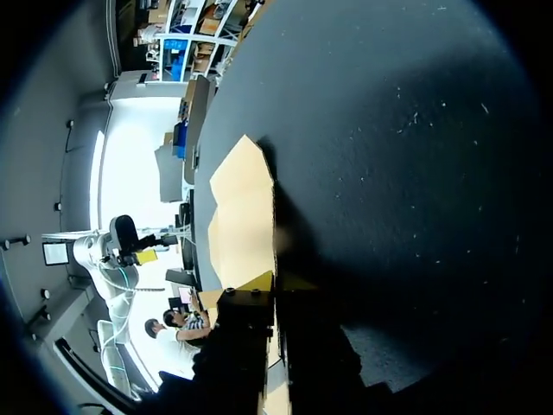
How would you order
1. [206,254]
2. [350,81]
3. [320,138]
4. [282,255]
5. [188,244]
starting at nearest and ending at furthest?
[350,81] < [320,138] < [282,255] < [206,254] < [188,244]

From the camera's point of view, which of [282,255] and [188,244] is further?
[188,244]

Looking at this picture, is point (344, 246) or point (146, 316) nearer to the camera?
point (344, 246)

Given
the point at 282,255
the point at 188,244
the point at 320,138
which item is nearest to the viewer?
the point at 320,138

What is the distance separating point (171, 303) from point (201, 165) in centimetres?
329.7

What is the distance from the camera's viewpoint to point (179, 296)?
106.31 inches

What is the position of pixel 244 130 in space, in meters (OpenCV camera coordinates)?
(-0.037, -0.082, 0.181)

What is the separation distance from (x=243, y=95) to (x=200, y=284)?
4.602 ft

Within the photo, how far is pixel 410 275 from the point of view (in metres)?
0.047

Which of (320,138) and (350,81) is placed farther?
(320,138)

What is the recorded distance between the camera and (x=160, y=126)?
8.549ft

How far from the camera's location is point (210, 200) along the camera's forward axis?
13.84 inches

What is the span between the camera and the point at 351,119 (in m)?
0.068

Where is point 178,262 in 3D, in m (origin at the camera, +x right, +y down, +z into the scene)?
(-1.801, 0.981, 2.816)

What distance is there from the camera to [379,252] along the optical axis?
0.059 meters

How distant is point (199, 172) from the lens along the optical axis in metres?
0.548

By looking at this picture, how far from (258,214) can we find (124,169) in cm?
353.6

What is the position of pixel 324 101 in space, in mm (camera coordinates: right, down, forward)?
(24, -54, 80)

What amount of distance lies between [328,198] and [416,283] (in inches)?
2.12

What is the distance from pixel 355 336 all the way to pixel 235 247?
16.1 centimetres

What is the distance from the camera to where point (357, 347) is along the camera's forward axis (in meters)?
0.061

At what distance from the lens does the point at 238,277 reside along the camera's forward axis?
0.195 m

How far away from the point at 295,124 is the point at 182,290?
3.371 meters
